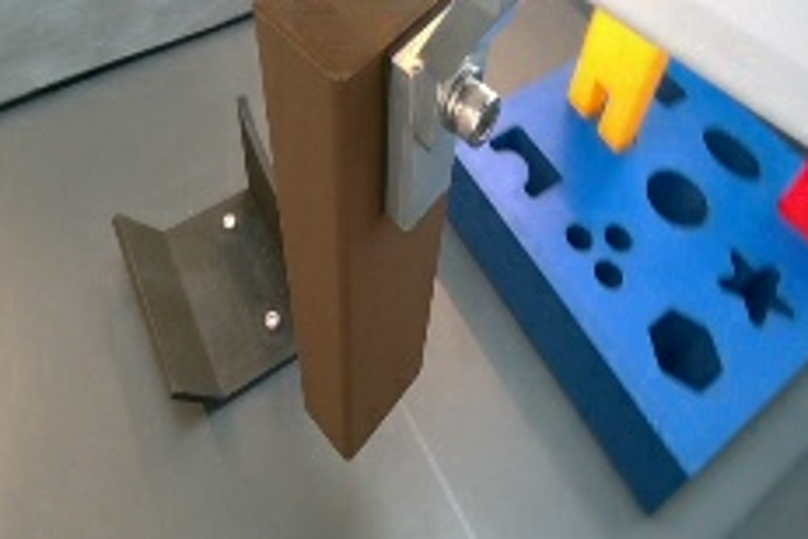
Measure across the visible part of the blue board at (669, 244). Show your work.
True size ≈ 23.5 cm
Endpoints: (532, 337), (799, 156)
Size in the image = √((799 − 532)² + (337 − 156)²) = 323 px
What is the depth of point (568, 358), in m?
0.352
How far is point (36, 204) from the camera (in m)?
0.426
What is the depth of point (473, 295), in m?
0.400
